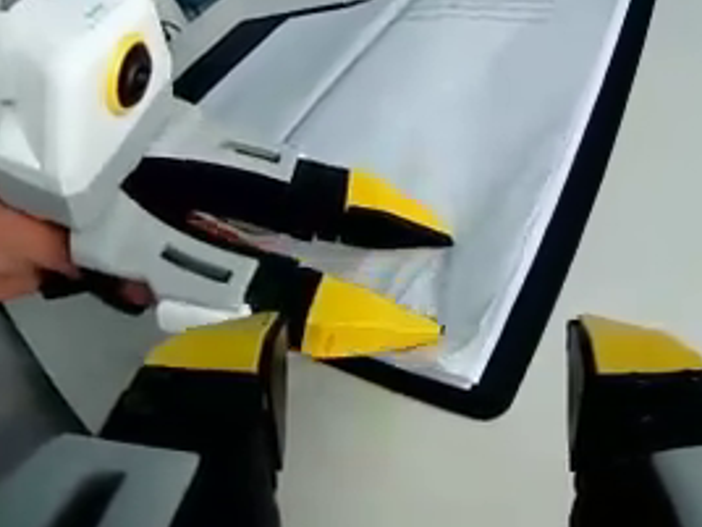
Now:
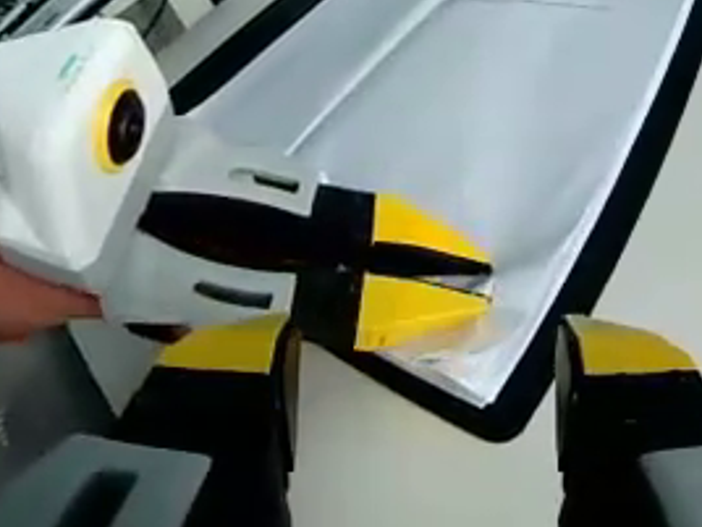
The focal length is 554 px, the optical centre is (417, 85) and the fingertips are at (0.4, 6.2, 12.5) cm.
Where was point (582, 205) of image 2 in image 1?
[537, 202]
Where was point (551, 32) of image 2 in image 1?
[493, 45]
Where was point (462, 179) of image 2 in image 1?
[421, 180]
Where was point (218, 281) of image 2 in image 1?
[185, 251]
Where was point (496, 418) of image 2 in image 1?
[482, 397]
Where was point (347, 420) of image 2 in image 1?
[334, 419]
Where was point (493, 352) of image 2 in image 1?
[472, 334]
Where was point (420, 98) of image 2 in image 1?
[374, 113]
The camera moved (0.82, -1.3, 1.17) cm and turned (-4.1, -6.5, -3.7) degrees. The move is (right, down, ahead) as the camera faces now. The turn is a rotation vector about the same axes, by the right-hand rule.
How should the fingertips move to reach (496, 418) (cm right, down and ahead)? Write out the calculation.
Match in image 1: (482, 397)
Lens distortion: too large to triangulate
Depth ≈ 15.4 cm
Right of the camera ≈ 2.5 cm
Down from the camera ≈ 10.7 cm
Offset = (right, down, depth) − fingertips = (2.5, 10.7, 15.4) − (0.4, 6.2, 12.5) = (2.1, 4.5, 2.9) cm
If I closed now, would that point be between the fingertips? no
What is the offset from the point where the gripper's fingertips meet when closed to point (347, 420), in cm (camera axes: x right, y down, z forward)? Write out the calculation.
Match in image 1: (334, 419)
Lens distortion: noticeable, but triangulation still works here
Corrected for the turn = (334, 419) rotated by (4.1, 6.5, 3.7) degrees = (380, 360)
Shift in y = 360 − 420 = -60 px
Pixels from centre = 360 − 85 = 275 px
Depth = (focal length × move down − pixels from centre × move ahead) ÷ shift = (554 × (-1.3) − 275 × 1.17) ÷ (-60) = (-720.2 − 321.75) ÷ (-60) = -1041.95 ÷ (-60) = 17.4 cm
Right of the camera ≈ -2.6 cm
Down from the camera ≈ 12.2 cm
Offset = (right, down, depth) − fingertips = (-2.6, 12.2, 17.4) − (0.4, 6.2, 12.5) = (-3.0, 6.0, 4.9) cm
If I closed now, would that point be between the fingertips? no
